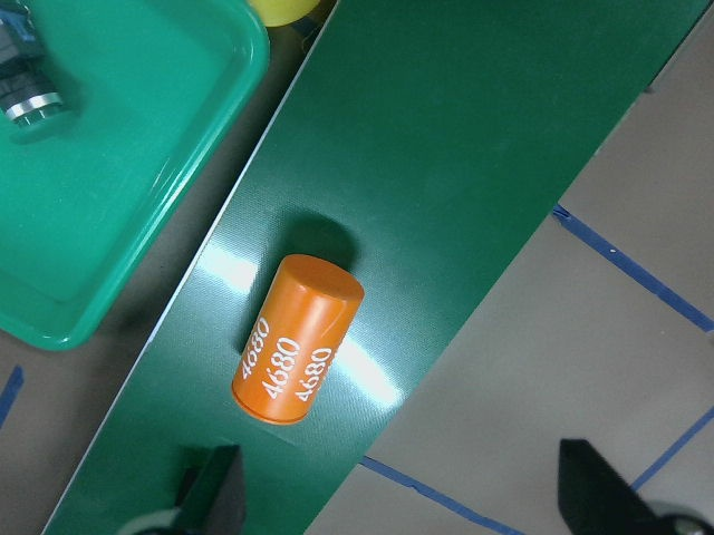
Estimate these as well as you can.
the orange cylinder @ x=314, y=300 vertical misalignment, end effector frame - 3 cm up
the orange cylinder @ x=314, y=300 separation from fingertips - 9 cm
